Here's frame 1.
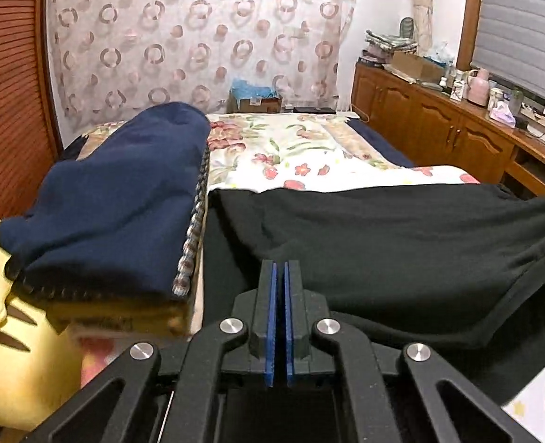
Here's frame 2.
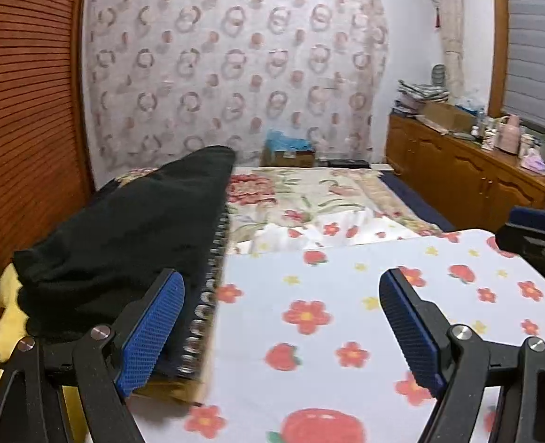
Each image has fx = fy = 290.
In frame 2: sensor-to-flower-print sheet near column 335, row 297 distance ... 34 centimeters
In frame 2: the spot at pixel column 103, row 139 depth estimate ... 173 centimeters
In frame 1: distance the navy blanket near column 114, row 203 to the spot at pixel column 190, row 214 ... 6 centimeters
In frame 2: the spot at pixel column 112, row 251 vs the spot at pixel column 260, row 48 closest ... the spot at pixel column 112, row 251
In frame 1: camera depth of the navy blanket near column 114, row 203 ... 21 centimeters
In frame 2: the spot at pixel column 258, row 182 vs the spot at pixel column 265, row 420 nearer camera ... the spot at pixel column 265, row 420
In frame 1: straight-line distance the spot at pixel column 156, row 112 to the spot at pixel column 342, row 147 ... 94 centimeters
